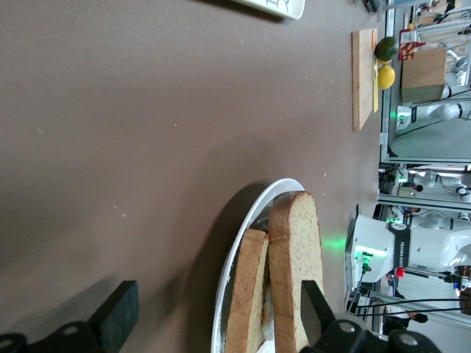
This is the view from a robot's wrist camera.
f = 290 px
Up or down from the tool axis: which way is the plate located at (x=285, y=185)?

up

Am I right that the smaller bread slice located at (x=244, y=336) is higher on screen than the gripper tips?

no

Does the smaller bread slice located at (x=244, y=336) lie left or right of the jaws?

right

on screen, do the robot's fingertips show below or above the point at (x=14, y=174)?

below

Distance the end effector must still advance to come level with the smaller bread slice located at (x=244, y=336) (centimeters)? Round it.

approximately 4 cm

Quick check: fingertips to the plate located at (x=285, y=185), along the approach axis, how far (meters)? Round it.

approximately 0.12 m

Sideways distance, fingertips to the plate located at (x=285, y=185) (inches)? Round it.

right: 2 in

